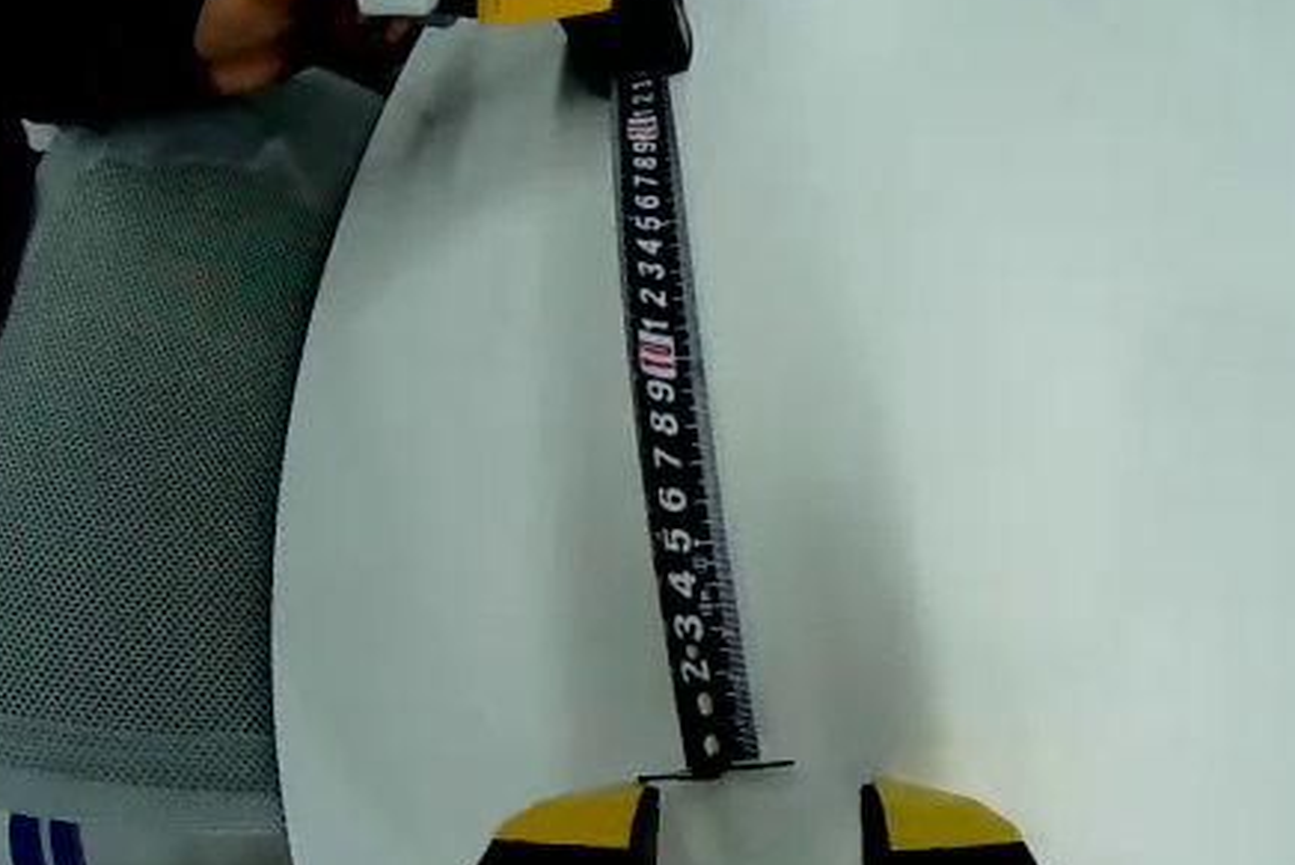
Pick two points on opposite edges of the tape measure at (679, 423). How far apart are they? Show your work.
Physical size: about 1.8 cm
Endpoints: (637, 430), (707, 420)
Size in pixels = sqrt((707 - 637)^2 + (430 - 420)^2) = 71 px
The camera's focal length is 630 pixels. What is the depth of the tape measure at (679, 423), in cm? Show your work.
Depth = focal length * physical size / size in pixels = 630 * 1.8 / 71 = 16.0 cm
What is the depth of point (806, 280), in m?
0.17
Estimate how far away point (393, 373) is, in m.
0.22
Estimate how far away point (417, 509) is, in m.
0.19
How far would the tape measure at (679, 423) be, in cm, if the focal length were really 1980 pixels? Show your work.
Depth = focal length * physical size / size in pixels = 1980 * 1.8 / 71 = 50.2 cm
